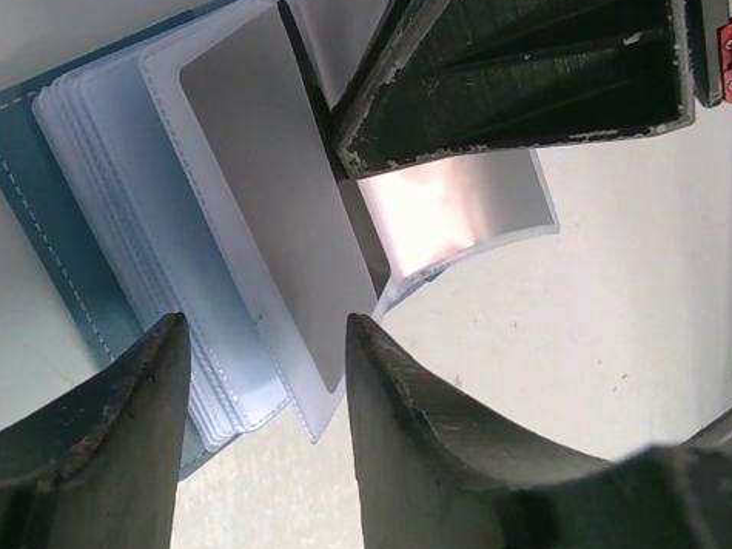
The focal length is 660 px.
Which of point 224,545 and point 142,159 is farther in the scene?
point 224,545

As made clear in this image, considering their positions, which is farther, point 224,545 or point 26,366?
point 224,545

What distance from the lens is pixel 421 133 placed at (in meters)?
0.17

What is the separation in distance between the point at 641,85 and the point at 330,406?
10.1 centimetres

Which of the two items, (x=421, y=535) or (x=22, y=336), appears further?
(x=22, y=336)

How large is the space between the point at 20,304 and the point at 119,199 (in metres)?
0.03

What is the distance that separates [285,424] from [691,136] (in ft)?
0.84

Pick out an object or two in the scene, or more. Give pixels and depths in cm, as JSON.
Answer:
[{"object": "whitish-grey credit card", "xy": [279, 202], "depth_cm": 15.8}]

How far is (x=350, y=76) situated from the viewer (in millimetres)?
183

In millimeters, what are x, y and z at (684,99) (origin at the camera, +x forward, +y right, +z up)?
(143, 64, 36)

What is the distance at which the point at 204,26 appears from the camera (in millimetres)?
141

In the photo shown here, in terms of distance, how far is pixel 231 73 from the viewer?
0.15 m

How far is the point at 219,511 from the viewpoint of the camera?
0.18m

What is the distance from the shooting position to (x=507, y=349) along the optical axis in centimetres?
26.0

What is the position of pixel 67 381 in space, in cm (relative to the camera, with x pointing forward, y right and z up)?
(14.6, -6.9, -2.5)

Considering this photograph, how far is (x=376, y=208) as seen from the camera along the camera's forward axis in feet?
0.64

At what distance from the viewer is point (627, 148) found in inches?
11.89

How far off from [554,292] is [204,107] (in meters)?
0.18
